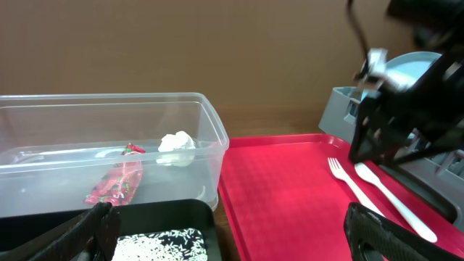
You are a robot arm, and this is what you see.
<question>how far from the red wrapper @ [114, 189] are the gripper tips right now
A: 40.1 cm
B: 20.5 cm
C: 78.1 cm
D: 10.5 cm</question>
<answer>B</answer>
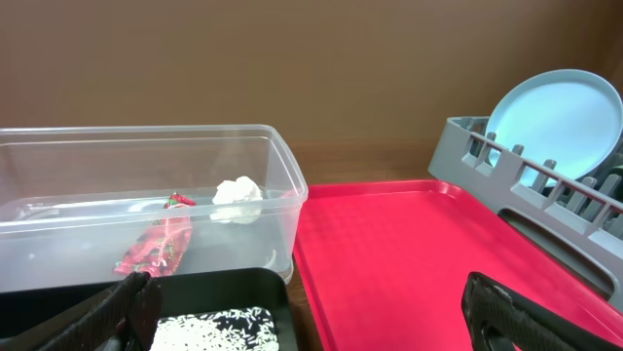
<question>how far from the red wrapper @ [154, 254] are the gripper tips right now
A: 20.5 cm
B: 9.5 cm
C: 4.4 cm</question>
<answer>A</answer>
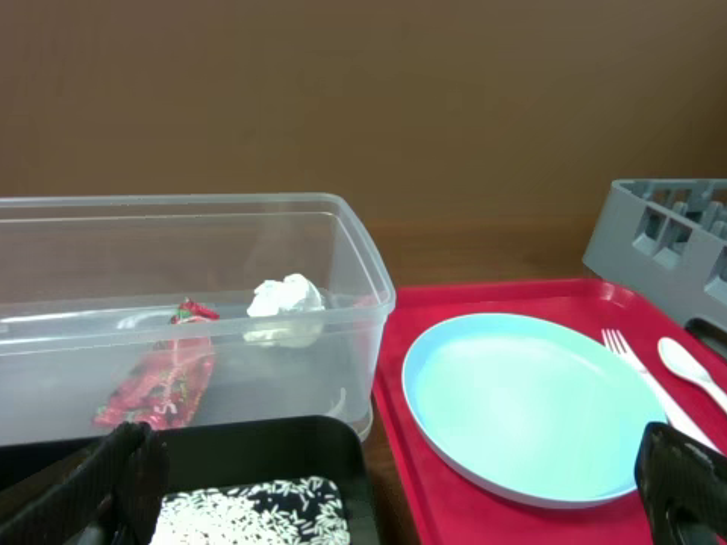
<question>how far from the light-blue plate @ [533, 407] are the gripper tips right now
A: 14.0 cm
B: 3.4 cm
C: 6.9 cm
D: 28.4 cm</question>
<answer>D</answer>
